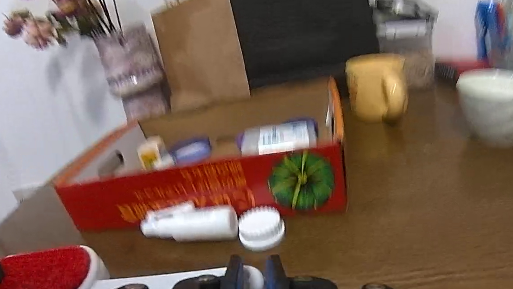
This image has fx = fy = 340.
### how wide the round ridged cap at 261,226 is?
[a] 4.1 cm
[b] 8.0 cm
a

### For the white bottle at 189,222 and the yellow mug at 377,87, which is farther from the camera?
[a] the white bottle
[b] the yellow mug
b

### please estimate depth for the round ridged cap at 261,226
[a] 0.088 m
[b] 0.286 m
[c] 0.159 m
b

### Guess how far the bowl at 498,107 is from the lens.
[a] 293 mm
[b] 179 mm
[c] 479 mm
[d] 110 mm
a

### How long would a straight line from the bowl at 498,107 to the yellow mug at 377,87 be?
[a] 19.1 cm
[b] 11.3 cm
a

